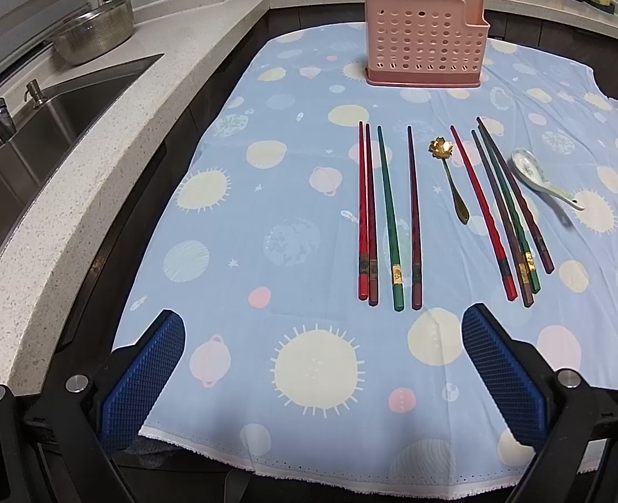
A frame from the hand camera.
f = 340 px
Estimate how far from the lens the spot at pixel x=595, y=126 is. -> 359 mm.
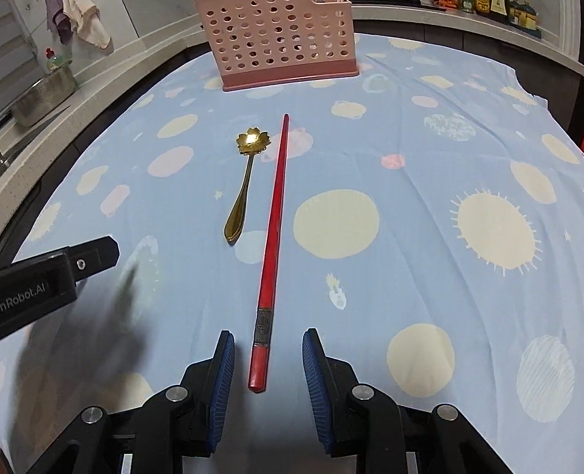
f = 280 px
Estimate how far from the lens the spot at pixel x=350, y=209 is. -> 172 mm.
